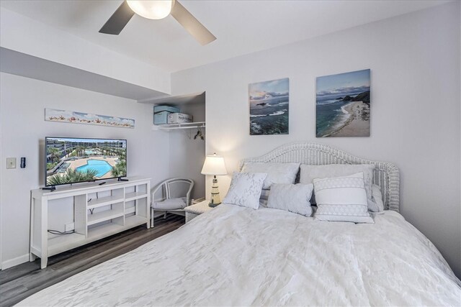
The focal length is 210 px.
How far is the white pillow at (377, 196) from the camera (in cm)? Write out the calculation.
Opposite edges: (375, 184), (379, 212)
Real size ~ 25.2 cm
Size in the image = sqrt((379 - 375)**2 + (212 - 184)**2) = 28 px
Depth = focal length * real size / size in the image = 210 * 25.2 / 28 = 189.0 cm
